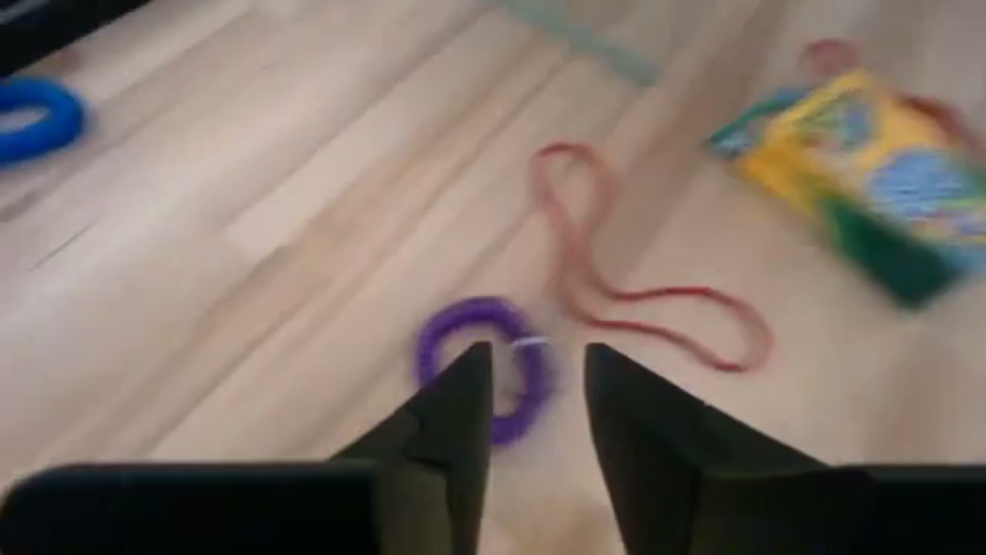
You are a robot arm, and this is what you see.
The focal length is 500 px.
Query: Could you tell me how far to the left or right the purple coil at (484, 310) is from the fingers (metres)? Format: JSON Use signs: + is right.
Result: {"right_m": -0.015}
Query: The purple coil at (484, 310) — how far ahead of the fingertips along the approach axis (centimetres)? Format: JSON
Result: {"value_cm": 7.7}
